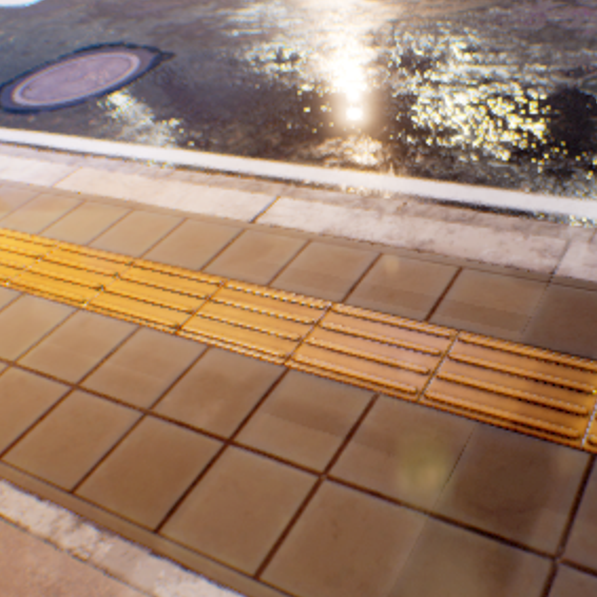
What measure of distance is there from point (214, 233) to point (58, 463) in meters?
1.25

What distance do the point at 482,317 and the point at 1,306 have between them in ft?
6.59

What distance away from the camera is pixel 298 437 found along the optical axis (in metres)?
2.04

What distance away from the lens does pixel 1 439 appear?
2382mm

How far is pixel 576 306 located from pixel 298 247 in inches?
46.4

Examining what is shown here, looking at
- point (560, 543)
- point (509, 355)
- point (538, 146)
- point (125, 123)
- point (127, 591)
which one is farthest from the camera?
point (125, 123)

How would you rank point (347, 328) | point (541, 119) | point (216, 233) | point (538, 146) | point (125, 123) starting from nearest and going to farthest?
point (347, 328) → point (216, 233) → point (538, 146) → point (541, 119) → point (125, 123)

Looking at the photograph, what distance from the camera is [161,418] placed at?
7.42ft

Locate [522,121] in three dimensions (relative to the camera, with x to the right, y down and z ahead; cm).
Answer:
(128, -101, 371)

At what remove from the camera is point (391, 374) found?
2.14m

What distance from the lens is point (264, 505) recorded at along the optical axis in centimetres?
189

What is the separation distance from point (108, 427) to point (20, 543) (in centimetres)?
42

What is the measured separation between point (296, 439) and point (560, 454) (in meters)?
0.77

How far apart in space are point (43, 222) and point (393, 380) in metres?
2.21

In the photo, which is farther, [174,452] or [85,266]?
[85,266]

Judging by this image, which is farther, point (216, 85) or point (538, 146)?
point (216, 85)

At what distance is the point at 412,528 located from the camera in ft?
5.59

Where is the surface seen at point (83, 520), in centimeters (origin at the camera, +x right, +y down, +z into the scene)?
(-59, 63, 202)

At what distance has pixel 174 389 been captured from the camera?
236 cm

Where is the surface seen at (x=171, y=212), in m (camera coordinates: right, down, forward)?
(-0.58, -0.41, 3.35)

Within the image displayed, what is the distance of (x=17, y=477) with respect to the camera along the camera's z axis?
222 cm

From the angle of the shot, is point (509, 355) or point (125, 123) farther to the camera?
point (125, 123)

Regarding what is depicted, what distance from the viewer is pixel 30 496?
7.04ft
